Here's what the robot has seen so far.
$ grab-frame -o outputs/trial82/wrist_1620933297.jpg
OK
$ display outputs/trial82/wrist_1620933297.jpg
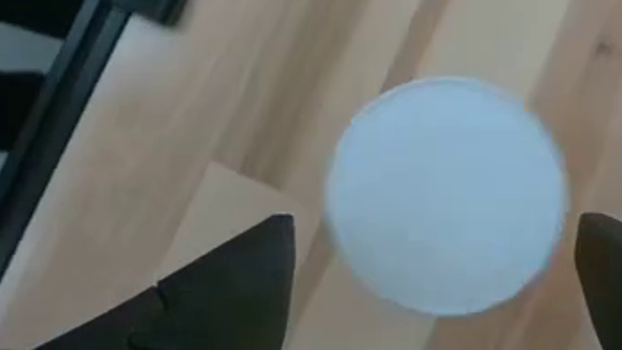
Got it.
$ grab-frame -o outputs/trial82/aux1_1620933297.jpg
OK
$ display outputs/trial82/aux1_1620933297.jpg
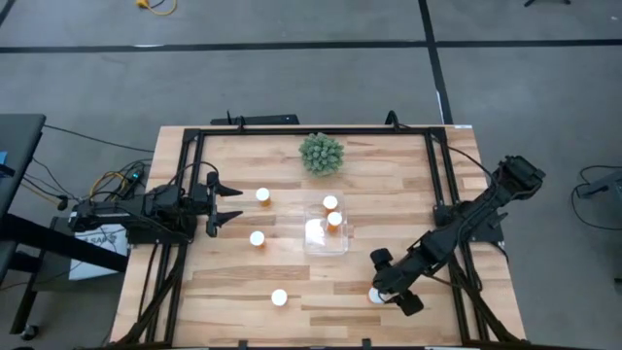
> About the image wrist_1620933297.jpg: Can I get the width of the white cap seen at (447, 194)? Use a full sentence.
From the image, the width of the white cap seen at (447, 194) is estimated at 4.7 cm.
